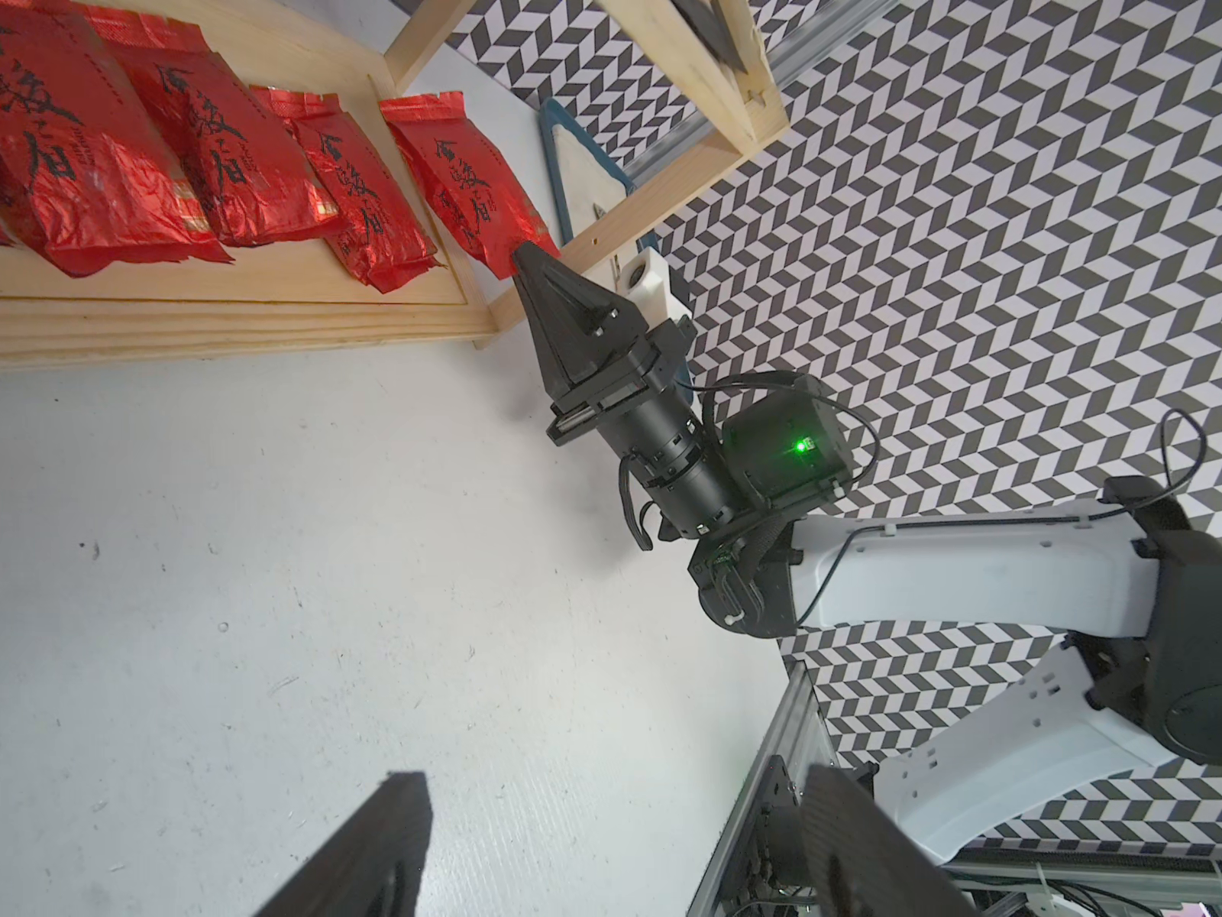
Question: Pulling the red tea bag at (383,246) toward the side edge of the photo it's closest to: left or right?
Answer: Left.

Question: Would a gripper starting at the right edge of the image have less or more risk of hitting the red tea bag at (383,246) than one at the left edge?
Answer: Less.

